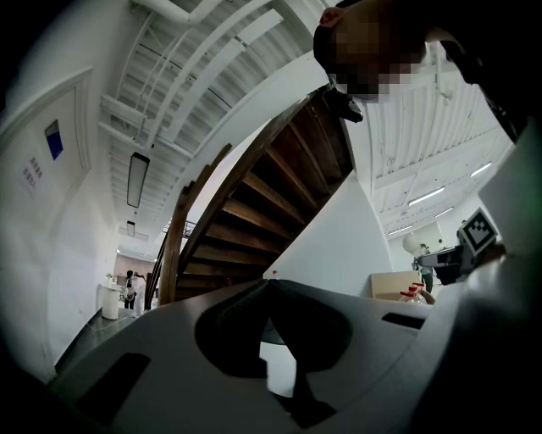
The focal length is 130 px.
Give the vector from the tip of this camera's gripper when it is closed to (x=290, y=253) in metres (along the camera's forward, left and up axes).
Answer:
(1.641, -0.314, -0.455)

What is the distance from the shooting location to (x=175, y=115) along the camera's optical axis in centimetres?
70.5

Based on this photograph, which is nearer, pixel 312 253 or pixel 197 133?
pixel 197 133

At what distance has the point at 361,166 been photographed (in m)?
1.314

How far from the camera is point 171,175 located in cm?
152.3

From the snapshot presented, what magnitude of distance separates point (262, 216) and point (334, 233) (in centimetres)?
94.3

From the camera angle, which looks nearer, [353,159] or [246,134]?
[246,134]

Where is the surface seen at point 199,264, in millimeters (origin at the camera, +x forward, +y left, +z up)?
(1258, 749, -514)

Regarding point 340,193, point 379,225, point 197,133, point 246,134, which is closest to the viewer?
point 246,134

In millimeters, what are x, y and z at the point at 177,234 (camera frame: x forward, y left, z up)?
(1204, 973, -186)

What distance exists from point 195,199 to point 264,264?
126.6 centimetres

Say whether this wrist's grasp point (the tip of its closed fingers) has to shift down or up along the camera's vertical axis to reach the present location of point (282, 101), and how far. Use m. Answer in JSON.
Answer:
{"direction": "up", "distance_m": 0.909}

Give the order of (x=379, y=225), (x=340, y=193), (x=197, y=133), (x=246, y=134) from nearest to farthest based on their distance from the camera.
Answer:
(x=246, y=134) → (x=197, y=133) → (x=379, y=225) → (x=340, y=193)

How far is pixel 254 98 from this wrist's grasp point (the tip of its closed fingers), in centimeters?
110.4

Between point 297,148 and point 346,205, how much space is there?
3.402 feet

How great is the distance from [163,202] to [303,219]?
8.250ft

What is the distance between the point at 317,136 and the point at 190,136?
1.293m

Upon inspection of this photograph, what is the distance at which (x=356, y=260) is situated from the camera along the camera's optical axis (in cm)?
127.0

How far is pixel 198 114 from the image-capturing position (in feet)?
3.065

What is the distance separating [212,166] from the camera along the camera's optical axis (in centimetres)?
112.4

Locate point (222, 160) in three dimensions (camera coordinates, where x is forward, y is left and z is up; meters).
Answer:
(1.116, 0.432, 0.534)

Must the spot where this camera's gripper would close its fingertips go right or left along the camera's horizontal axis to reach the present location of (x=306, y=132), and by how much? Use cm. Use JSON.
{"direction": "right", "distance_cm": 34.3}

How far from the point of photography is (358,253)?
1.285m

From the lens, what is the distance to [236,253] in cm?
146.1

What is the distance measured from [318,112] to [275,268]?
194.8 centimetres

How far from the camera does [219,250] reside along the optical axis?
128.9 centimetres

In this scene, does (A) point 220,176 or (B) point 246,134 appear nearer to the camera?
(B) point 246,134
